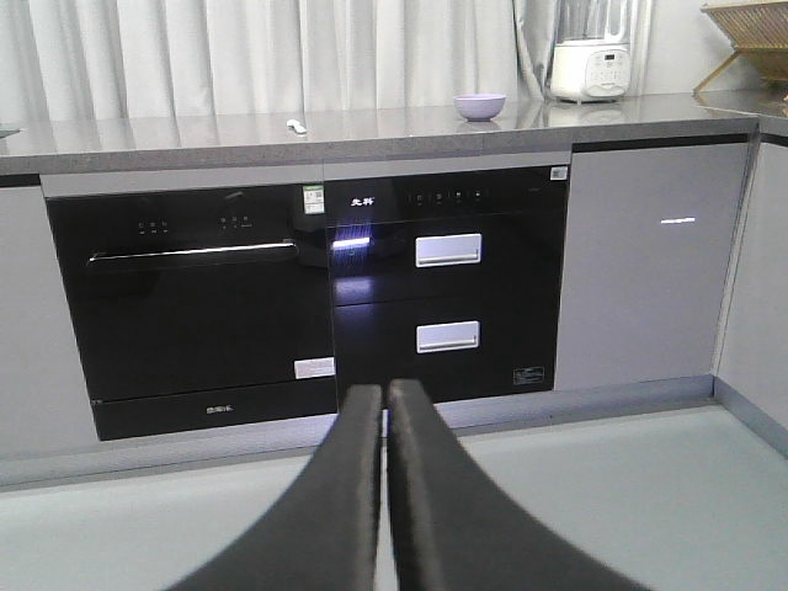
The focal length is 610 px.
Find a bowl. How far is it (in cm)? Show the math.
Pixel: (477, 107)
Opposite edges: (456, 107), (501, 107)
Size in pixels = 501 - 456 = 45 px
Physical size: about 11.2 cm
Depth = focal length * physical size / size in pixels = 610 * 11.2 / 45 = 151.8 cm
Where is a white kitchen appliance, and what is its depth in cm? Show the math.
Pixel: (592, 64)
Opposite edges: (554, 51), (629, 51)
Size in pixels = 629 - 554 = 75 px
Physical size: about 21.5 cm
Depth = focal length * physical size / size in pixels = 610 * 21.5 / 75 = 174.9 cm
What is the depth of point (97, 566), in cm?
128.9
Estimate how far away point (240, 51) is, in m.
1.86
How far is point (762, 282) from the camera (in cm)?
152.0
